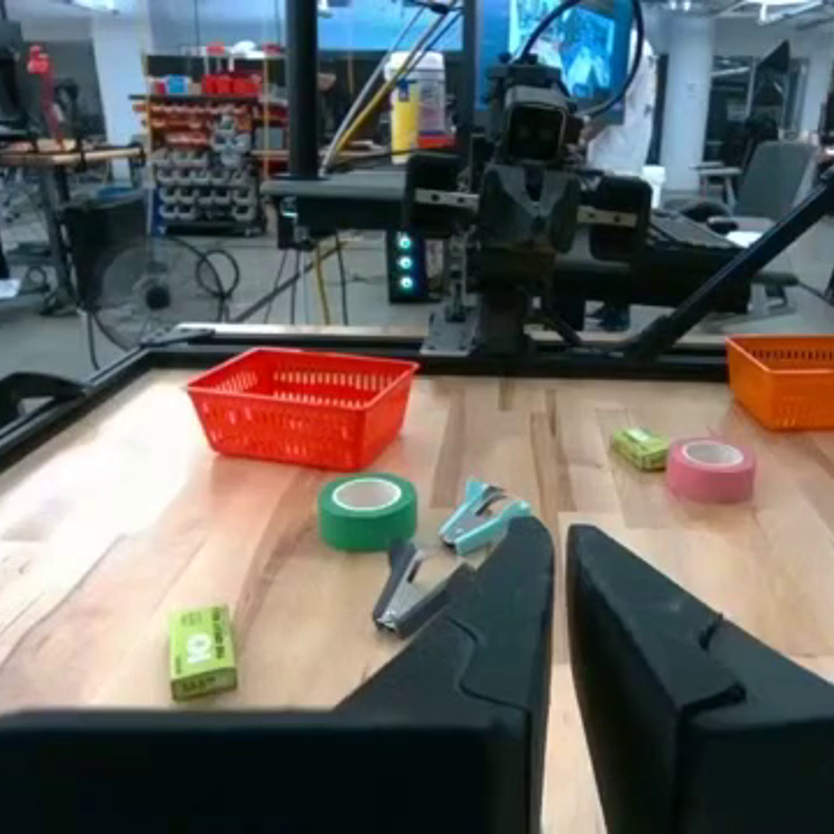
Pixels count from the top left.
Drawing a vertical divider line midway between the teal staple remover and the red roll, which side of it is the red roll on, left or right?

right

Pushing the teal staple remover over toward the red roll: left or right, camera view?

right

